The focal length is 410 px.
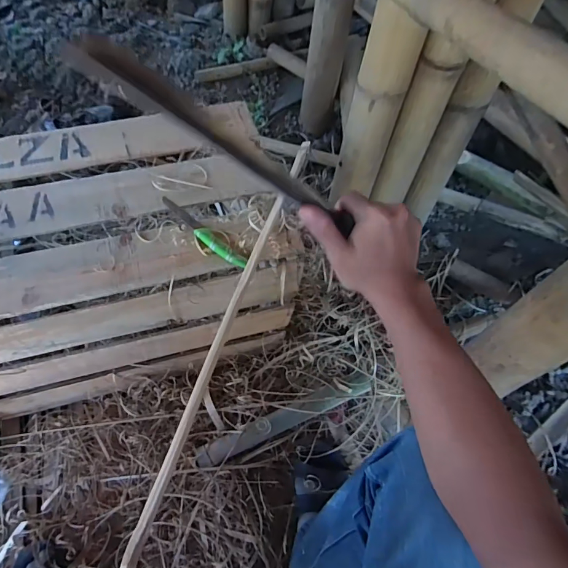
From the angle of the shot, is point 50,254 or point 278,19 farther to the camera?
point 278,19

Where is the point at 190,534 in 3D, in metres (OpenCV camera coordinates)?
(-0.164, 0.438, 0.646)

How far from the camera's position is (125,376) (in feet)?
2.36

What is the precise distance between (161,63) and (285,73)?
403mm

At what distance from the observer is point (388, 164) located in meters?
0.88

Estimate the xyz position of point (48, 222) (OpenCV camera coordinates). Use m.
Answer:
(-0.343, -0.088, 0.561)

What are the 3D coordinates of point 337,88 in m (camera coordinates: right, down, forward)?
(0.131, -0.530, 1.242)

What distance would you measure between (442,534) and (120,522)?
0.54m

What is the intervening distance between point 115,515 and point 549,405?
87.1 cm

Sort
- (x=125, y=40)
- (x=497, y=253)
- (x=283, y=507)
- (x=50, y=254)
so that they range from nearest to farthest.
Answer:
1. (x=50, y=254)
2. (x=283, y=507)
3. (x=497, y=253)
4. (x=125, y=40)

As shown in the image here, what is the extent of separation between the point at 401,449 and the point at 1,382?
613 mm

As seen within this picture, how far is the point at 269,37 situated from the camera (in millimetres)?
1495

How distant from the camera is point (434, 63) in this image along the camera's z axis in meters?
0.73

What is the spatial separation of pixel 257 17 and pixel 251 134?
959mm

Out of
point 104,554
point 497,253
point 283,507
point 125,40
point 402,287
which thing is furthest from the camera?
point 125,40

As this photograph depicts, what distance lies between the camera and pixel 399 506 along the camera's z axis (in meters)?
0.40

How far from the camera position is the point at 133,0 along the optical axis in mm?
1545

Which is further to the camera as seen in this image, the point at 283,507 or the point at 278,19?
the point at 278,19

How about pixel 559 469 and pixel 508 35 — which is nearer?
pixel 508 35

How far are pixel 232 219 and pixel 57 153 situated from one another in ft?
1.02

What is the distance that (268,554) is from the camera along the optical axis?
659mm

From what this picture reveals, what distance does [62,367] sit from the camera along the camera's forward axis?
2.046ft

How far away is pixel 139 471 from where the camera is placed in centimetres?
67.7
